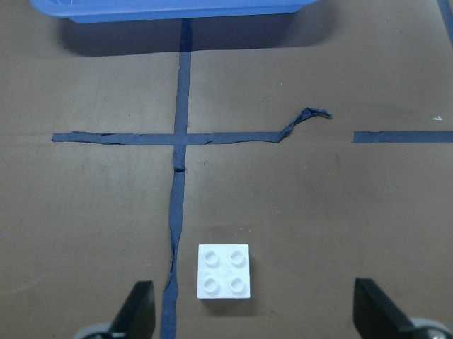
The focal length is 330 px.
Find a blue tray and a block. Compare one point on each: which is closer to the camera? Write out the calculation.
Blue tray: at (81, 10), depth ~ 27.0 cm
Block: at (224, 264), depth ~ 20.4 cm
Depths: 20.4 < 27.0
Answer: block
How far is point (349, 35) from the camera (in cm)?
29.3
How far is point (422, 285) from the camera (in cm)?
21.3
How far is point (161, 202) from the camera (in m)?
0.239
